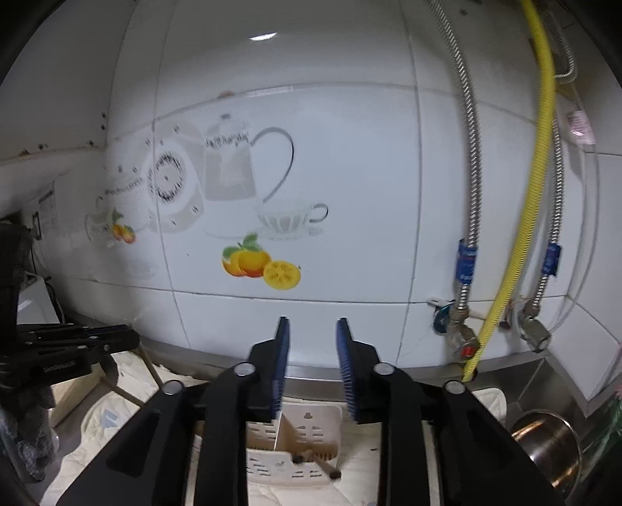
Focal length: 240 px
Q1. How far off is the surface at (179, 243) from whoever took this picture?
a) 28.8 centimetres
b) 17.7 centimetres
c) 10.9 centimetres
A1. a) 28.8 centimetres

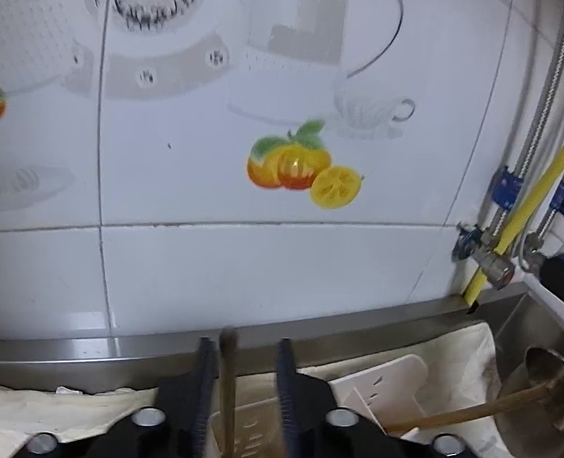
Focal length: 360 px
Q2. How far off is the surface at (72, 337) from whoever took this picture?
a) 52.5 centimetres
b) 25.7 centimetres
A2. b) 25.7 centimetres

